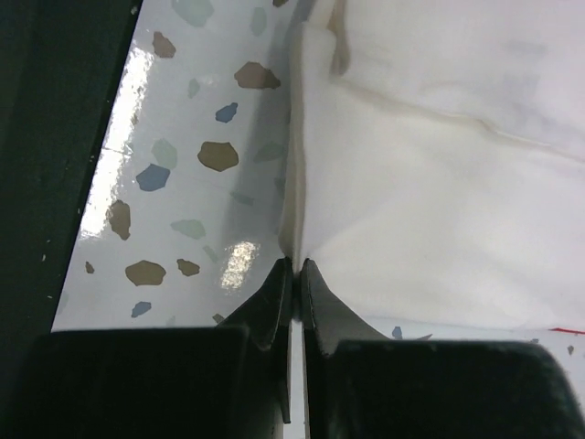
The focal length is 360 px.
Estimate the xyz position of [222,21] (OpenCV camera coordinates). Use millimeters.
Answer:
(-34, -89, 156)

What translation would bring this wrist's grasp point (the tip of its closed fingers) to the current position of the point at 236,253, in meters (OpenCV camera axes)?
(-0.032, -0.003, 0.041)

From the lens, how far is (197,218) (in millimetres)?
180

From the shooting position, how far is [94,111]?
0.154 m

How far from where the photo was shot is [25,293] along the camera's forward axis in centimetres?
16.9

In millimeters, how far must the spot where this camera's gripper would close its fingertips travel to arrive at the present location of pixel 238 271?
55

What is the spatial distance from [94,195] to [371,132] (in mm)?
136

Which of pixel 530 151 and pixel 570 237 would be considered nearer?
pixel 530 151

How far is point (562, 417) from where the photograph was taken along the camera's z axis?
2.9 cm

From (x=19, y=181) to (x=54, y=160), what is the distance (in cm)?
1.7

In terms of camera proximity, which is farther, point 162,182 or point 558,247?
point 558,247

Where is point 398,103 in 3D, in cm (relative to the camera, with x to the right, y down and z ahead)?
(4.9, -6.0, 17.8)

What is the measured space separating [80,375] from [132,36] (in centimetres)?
15.9

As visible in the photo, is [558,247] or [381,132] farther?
[558,247]

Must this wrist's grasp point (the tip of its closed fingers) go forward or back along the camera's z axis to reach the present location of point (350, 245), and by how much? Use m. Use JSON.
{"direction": "forward", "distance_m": 0.042}

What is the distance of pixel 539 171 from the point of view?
212mm

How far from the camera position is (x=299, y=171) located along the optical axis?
17.5cm

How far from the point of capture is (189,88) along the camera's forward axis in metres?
0.161

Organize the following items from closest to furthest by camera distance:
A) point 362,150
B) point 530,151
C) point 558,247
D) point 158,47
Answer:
point 158,47, point 362,150, point 530,151, point 558,247

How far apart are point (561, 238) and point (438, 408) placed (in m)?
0.256

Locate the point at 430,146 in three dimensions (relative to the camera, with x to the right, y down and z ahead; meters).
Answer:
(0.070, -0.042, 0.191)

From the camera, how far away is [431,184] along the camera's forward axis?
19.7 cm

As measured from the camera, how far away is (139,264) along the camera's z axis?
18.0 cm

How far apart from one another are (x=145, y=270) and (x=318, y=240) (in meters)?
0.089

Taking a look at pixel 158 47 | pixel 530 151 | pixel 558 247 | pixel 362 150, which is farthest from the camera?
pixel 558 247

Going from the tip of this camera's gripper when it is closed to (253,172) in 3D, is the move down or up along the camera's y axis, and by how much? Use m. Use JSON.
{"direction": "up", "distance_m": 0.044}

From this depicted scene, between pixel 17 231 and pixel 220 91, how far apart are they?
111mm
